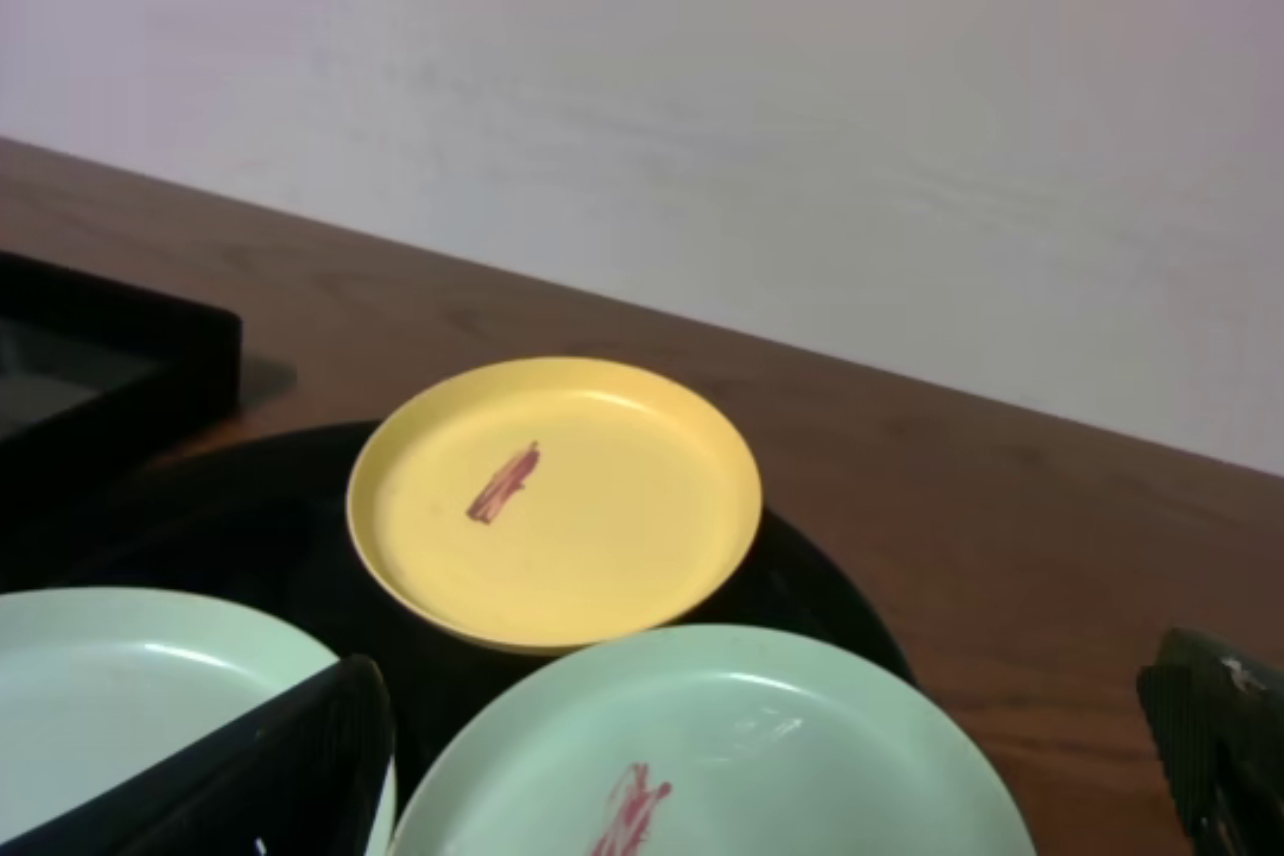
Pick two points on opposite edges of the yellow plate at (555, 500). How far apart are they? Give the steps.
Physical size ≈ 17.8 cm
Edge pixels: (360, 549), (750, 452)
Apparent size = √((750 - 360)² + (549 - 452)²) = 402 px
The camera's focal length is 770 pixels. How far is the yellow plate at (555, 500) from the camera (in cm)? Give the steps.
Depth = focal length × physical size / apparent size = 770 × 17.8 / 402 = 34.1 cm
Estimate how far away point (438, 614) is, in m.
0.297
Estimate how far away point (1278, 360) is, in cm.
53.2
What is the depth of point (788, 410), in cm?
49.3
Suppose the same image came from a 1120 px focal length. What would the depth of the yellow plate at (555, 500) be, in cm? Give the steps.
Depth = focal length × physical size / apparent size = 1120 × 17.8 / 402 = 49.6 cm
